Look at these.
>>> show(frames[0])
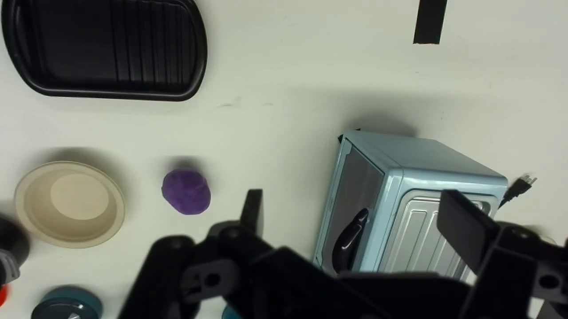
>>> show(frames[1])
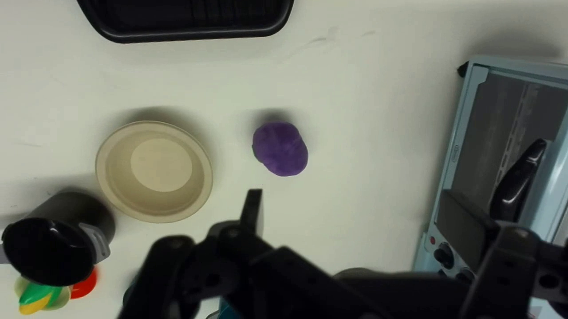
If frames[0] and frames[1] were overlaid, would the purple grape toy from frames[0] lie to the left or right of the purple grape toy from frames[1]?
left
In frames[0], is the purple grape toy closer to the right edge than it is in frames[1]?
no
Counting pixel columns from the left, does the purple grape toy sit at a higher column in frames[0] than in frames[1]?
no
